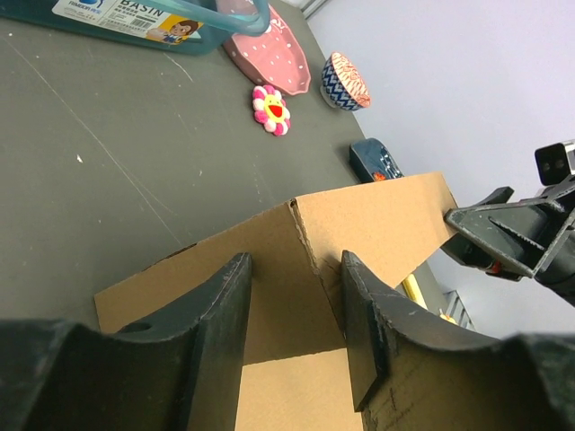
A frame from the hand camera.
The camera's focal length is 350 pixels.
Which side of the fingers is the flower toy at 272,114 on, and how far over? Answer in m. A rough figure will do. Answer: 0.03 m to the left, approximately.
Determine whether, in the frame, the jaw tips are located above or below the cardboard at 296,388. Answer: In the frame, the jaw tips are above the cardboard at 296,388.
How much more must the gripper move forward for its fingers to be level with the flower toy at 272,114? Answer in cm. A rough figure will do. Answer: 33 cm from the fingertips.
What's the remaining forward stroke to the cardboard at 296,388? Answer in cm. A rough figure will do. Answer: That'd be 1 cm.
